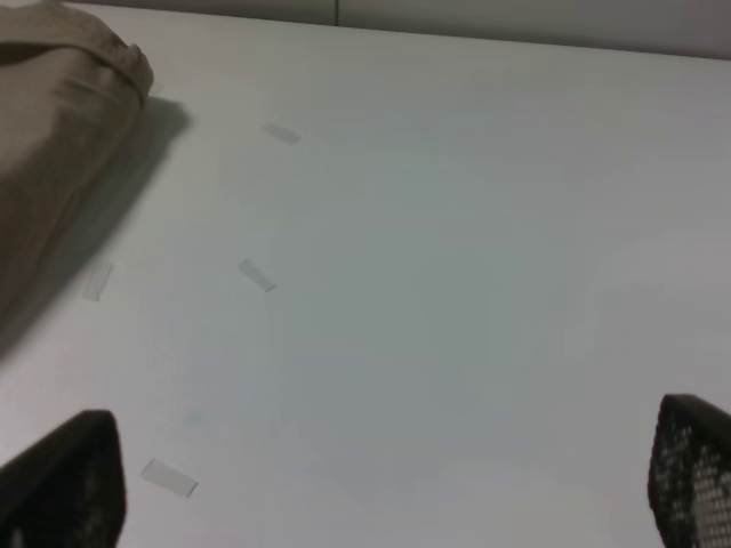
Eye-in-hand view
How far apart, point to point, are the spot at pixel (x=275, y=243) and the spot at pixel (x=529, y=150) (cm)?
22.4 centimeters
What is the distance between the camera and the spot at pixel (x=56, y=82) (cm)?
47.3 centimeters
How much is the distance from the spot at pixel (x=452, y=500) to the spot at pixel (x=295, y=258) (cm)?
19.4 centimeters
Give the 3D distance separating the spot at pixel (x=493, y=233) and the spot at pixel (x=56, y=82). (in cm)
32.0 centimeters
